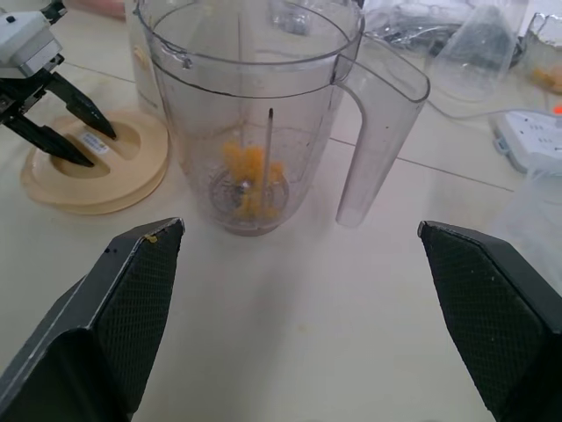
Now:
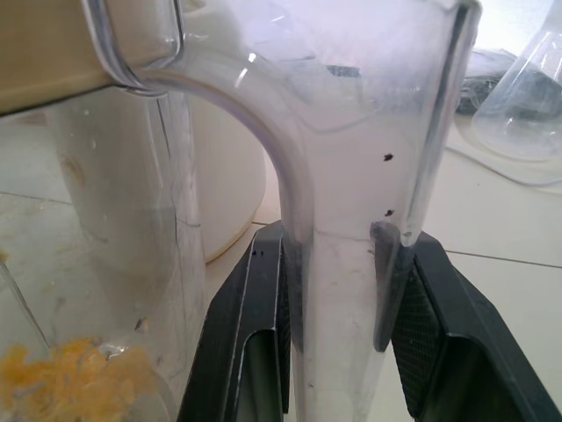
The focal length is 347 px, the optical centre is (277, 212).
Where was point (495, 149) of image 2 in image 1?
[444, 88]
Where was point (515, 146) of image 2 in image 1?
[462, 87]
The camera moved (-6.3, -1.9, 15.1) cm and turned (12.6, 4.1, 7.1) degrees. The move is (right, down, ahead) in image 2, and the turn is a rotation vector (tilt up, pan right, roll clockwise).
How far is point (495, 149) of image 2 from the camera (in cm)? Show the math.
Match in image 1: (444, 88)
Lens distortion: small
Without the rotation = (444, 88) rotated by (-12.6, -4.1, -7.1) degrees = (396, 155)
Disparity in x = 396 − 495 = -99 px
Pixels from centre = 396 − 277 = 119 px
Depth = (focal length × move right − pixels from centre × move ahead) ÷ disparity = (347 × (-6.3) − 119 × 15.1) ÷ (-99) = (-2186.1 − 1796.9) ÷ (-99) = -3983 ÷ (-99) = 40.2 cm
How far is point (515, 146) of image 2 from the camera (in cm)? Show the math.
Match in image 1: (462, 87)
Lens distortion: small
Without the rotation = (462, 87) rotated by (-12.6, -4.1, -7.1) degrees = (411, 152)
Disparity in x = 411 − 515 = -104 px
Pixels from centre = 411 − 277 = 134 px
Depth = (focal length × move right − pixels from centre × move ahead) ÷ disparity = (347 × (-6.3) − 134 × 15.1) ÷ (-104) = (-2186.1 − 2023.4) ÷ (-104) = -4209.5 ÷ (-104) = 40.5 cm
